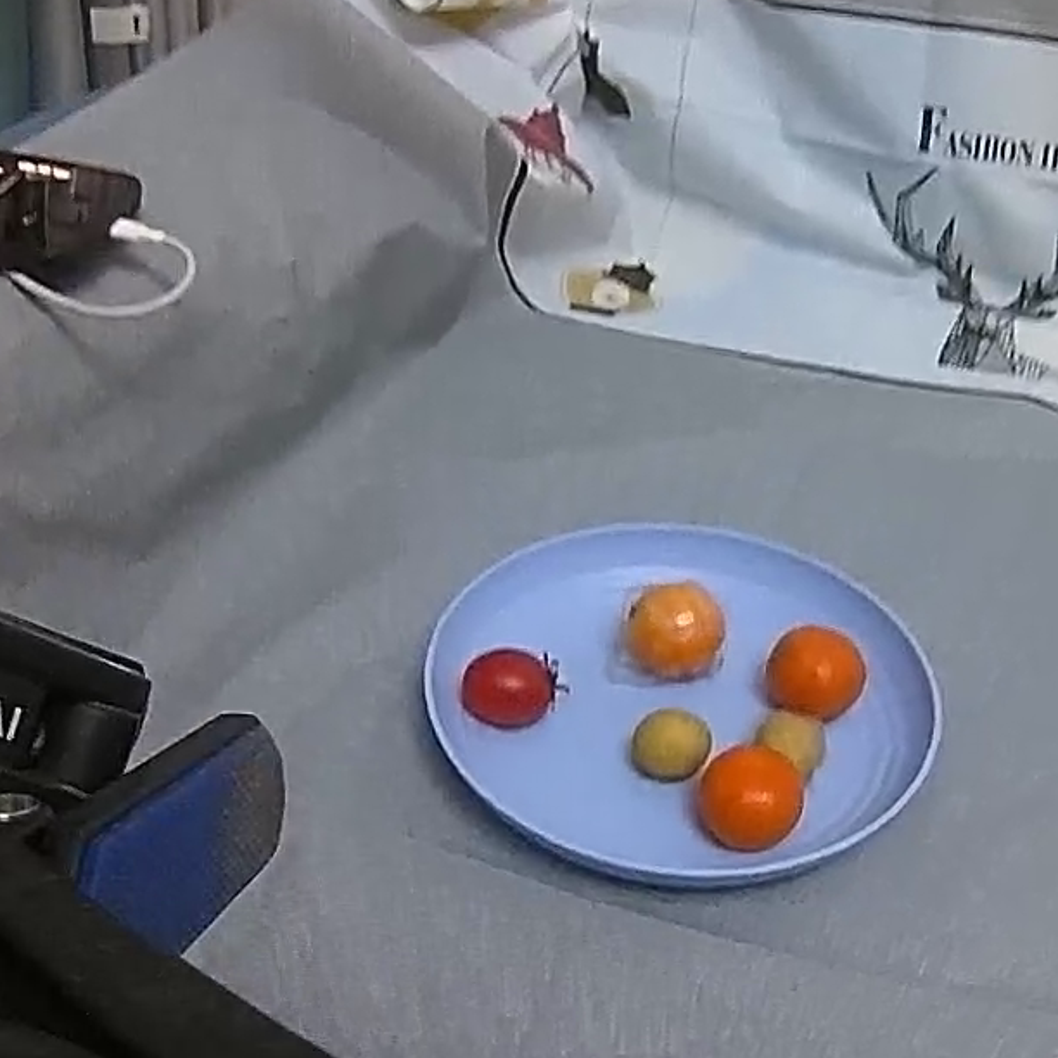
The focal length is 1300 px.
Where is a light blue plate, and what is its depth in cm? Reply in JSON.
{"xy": [526, 827], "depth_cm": 41.7}
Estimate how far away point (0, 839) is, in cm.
8.3
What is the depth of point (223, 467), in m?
0.54
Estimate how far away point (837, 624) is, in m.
0.54
